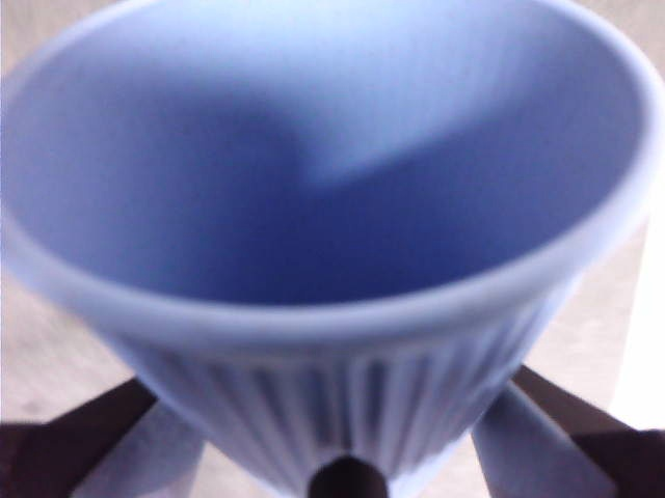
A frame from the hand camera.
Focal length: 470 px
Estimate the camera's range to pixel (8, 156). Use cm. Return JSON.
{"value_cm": 6.3}
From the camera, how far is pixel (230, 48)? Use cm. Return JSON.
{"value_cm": 9.5}
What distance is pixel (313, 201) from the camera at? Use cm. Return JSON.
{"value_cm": 12.0}
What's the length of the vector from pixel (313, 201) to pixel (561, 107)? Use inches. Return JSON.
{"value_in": 2.4}
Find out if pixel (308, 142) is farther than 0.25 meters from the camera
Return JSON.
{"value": false}
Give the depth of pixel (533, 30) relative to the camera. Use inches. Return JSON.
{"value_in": 3.2}
